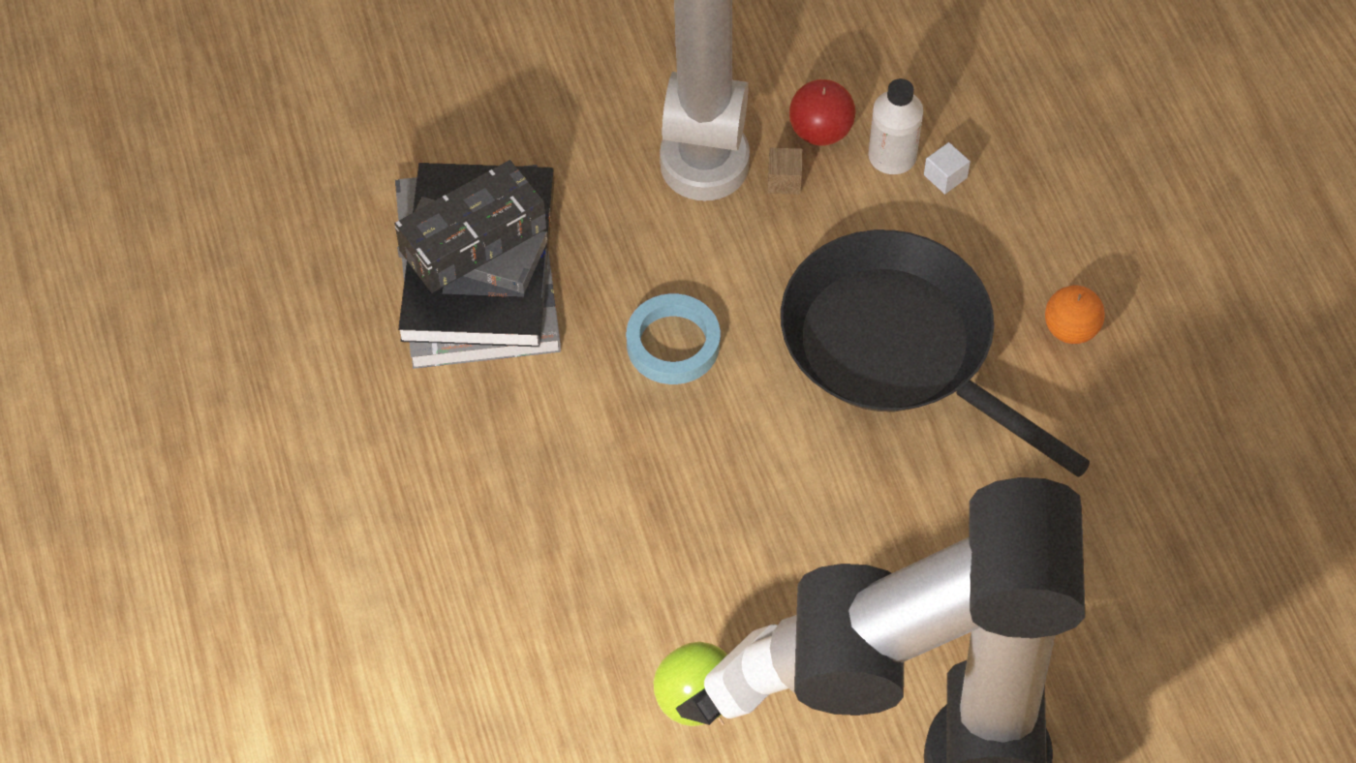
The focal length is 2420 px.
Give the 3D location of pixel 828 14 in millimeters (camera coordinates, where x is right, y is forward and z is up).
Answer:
(186, 2993, 455)

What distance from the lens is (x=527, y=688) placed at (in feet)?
8.299

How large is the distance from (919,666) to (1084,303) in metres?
0.464

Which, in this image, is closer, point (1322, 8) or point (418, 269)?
point (418, 269)

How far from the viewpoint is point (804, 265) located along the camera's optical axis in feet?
9.021

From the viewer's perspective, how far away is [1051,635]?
209.9 cm

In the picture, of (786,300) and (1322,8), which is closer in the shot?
(786,300)

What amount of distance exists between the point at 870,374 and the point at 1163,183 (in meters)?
0.446

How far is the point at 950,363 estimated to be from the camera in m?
2.728

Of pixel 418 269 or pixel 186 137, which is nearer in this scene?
pixel 418 269

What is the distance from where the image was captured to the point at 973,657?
2.238 metres

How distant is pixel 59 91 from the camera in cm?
293.2

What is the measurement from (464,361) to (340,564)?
283 millimetres

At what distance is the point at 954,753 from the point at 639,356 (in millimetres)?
608

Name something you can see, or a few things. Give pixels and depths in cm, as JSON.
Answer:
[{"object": "cube", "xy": [946, 167], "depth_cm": 282.8}, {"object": "pan", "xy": [899, 329], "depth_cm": 275.2}]

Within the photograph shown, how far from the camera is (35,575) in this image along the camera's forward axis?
259.8cm

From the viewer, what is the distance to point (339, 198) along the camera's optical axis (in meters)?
2.850

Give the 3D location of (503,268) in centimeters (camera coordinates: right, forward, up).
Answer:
(-19.6, 271.3, 12.7)
